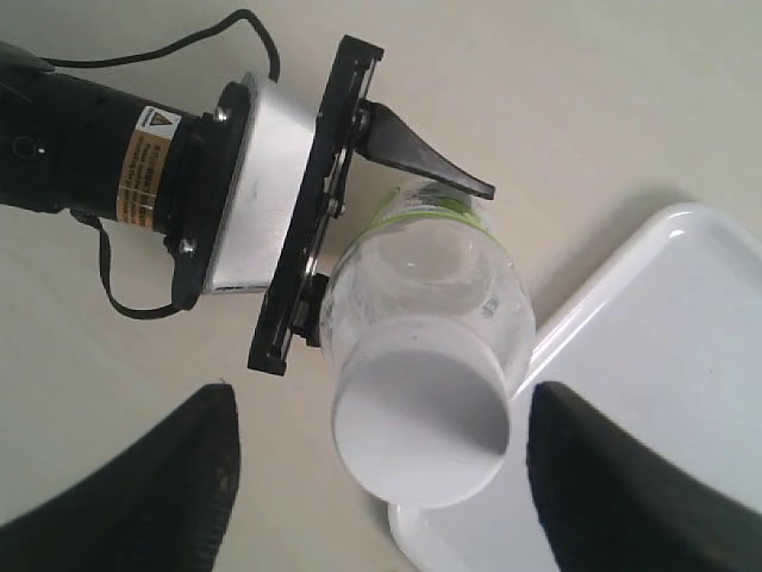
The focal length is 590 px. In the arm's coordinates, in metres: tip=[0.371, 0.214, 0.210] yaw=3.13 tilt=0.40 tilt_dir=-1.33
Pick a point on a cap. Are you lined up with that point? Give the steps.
Cap: pixel (418, 417)
Where the gripper would land: (387, 424)
Error right in the picture ≈ 0.007 m
Error up in the picture ≈ 0.001 m
Picture right, in the arm's axes = (cos(yaw), sin(yaw)) = (cos(3.13), sin(3.13)) = (-1.000, 0.012)
Picture up, in the arm's axes = (-sin(yaw), cos(yaw)) = (-0.012, -1.000)
Move = error right · picture right + error up · picture up = 0.007 · (-1.000, 0.012) + 0.001 · (-0.012, -1.000) = (-0.007, -0.001) m
Target = tip + move = (0.371, 0.214) + (-0.007, -0.001) = (0.364, 0.213) m
Length of the move = √((-0.007)² + (-0.001)²) = 0.007 m
Lined up (within 0.02 m)? 0.007 < 0.02, so yes
